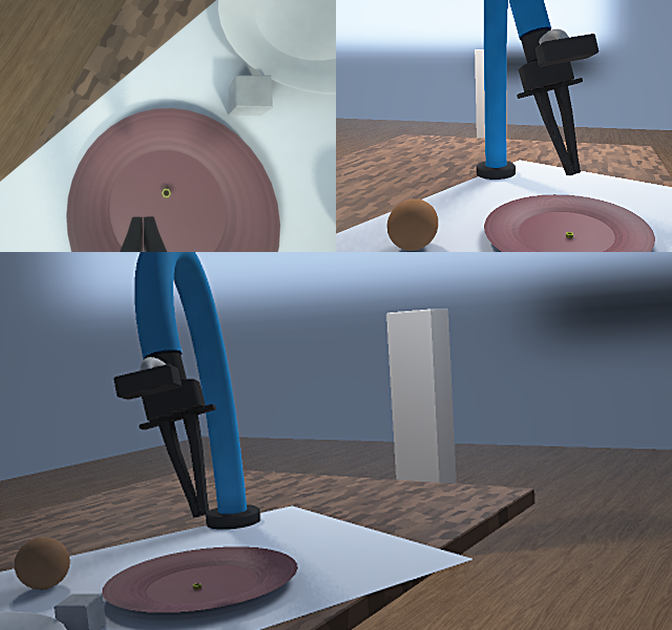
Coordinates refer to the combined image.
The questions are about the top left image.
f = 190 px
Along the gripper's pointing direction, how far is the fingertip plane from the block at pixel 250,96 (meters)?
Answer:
Approx. 0.057 m
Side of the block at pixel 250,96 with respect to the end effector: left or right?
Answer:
Right
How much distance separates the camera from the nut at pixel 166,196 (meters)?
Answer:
Approx. 0.225 m
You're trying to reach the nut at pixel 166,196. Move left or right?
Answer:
Right
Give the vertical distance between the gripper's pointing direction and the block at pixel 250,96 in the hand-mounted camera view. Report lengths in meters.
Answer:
0.107 m up
